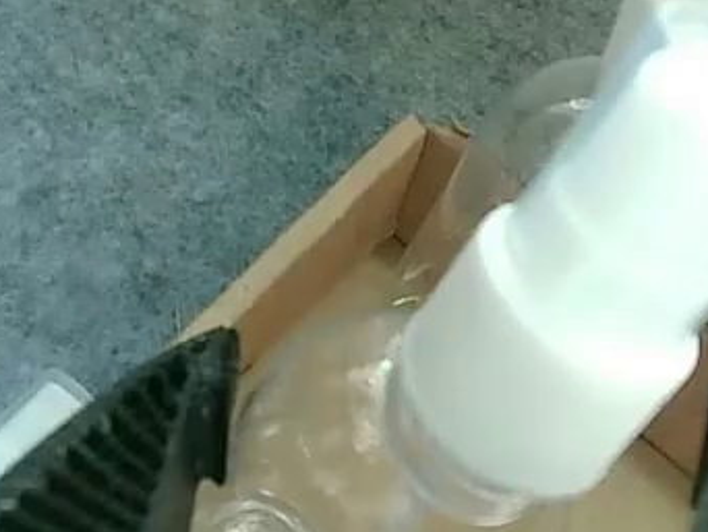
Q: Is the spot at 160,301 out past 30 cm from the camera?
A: nope
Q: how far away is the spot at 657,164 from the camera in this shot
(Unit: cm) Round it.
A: ~8 cm
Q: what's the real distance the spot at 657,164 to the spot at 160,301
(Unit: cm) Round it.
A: ~15 cm
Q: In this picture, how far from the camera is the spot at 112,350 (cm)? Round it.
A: ~20 cm
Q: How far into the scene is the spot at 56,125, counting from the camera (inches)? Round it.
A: ~9 in
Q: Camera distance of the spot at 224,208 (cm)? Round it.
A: ~22 cm
